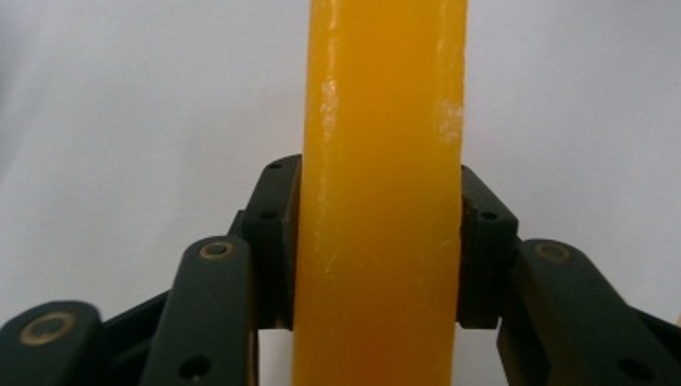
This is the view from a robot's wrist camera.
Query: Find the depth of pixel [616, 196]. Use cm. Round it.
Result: 14 centimeters
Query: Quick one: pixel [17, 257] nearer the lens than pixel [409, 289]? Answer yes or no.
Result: no
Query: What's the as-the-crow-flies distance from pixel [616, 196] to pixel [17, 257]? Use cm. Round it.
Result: 21 centimeters
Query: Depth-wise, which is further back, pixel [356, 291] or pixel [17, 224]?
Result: pixel [17, 224]
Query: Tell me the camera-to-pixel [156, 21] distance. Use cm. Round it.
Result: 14 centimeters
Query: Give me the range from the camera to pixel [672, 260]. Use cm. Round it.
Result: 14 centimeters
